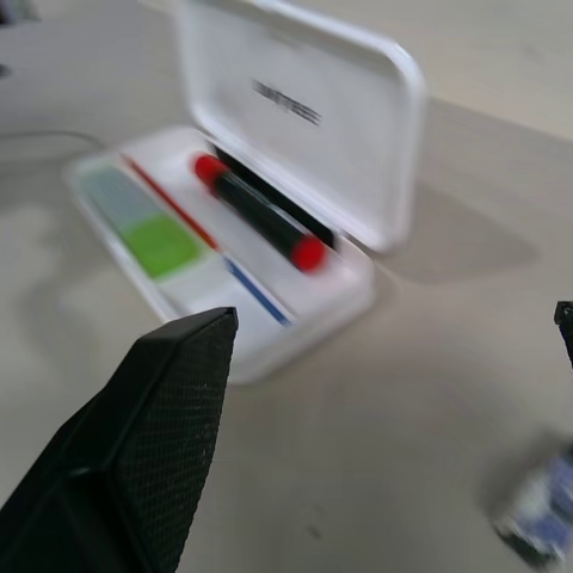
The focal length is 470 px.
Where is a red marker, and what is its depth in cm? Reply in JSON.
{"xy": [301, 247], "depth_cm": 22.1}
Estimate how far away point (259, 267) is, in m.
0.230
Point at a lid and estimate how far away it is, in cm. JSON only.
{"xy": [314, 98], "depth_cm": 21.3}
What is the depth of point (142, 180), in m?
0.294
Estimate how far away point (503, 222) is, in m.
0.246
